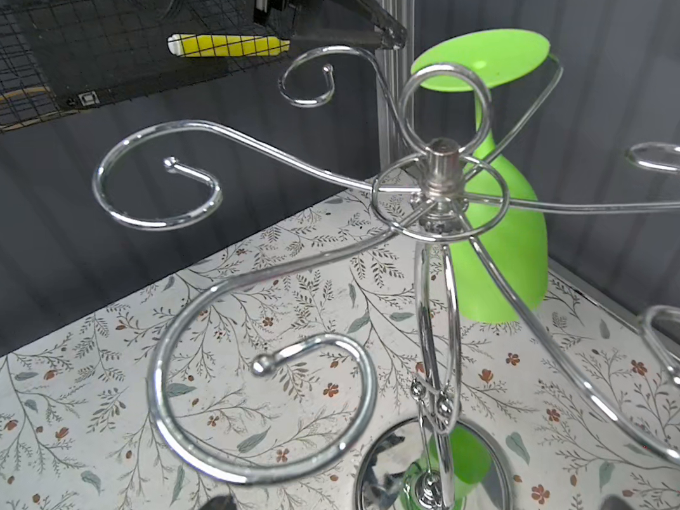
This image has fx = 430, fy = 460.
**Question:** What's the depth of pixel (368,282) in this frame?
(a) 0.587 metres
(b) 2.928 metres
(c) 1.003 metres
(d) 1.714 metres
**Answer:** (a) 0.587 metres

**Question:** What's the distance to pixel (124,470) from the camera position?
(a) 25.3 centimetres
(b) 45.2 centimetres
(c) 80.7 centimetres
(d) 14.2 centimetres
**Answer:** (b) 45.2 centimetres

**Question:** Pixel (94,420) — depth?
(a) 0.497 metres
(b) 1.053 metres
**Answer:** (a) 0.497 metres

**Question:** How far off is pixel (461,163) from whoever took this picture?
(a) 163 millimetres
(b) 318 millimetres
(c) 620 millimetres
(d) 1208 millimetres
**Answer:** (a) 163 millimetres

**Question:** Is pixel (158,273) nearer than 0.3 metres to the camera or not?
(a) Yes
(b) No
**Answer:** (b) No

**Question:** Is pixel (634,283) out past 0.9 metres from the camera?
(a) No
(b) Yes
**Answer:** (a) No

